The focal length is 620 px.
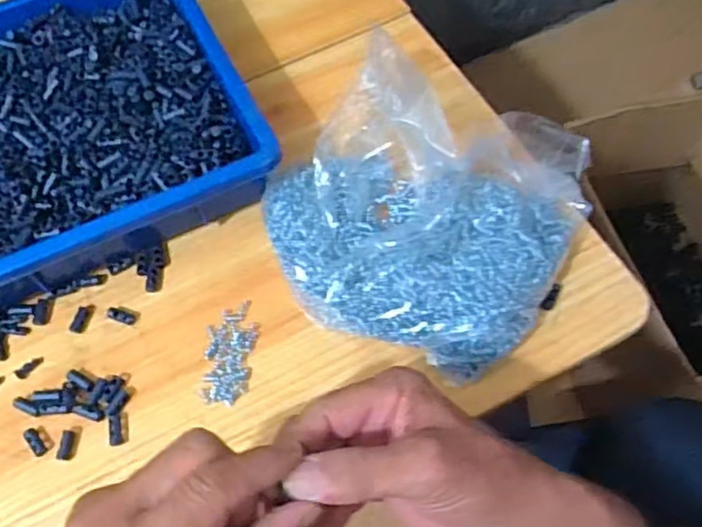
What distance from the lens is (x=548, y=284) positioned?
411mm

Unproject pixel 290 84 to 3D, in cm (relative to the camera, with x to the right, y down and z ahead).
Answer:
(-5.2, -14.9, 52.3)

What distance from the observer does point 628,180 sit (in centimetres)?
106.5

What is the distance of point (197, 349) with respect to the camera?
1.370ft

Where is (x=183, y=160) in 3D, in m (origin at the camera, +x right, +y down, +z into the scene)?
(-0.116, -0.070, 0.426)

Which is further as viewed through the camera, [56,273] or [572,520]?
[56,273]

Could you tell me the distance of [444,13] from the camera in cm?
109.8

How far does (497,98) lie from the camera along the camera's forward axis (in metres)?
1.198

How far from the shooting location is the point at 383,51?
444 mm

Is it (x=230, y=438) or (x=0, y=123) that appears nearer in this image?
(x=230, y=438)

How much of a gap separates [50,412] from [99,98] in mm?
224

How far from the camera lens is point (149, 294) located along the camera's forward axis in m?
0.432

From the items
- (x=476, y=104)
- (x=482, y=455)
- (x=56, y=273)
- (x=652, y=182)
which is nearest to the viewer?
(x=482, y=455)

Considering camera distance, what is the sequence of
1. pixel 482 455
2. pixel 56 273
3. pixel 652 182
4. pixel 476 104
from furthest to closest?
pixel 652 182 > pixel 476 104 > pixel 56 273 > pixel 482 455

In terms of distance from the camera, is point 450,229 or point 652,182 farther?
point 652,182

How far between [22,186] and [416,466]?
332 mm

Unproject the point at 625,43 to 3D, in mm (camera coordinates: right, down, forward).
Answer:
(754, -606, 1795)

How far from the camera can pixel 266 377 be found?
403 mm

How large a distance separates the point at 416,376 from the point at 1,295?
11.74 inches

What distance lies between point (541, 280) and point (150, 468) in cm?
26.5

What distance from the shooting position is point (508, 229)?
40.9cm

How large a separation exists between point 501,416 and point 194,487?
654 millimetres

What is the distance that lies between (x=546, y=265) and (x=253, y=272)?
0.646 feet
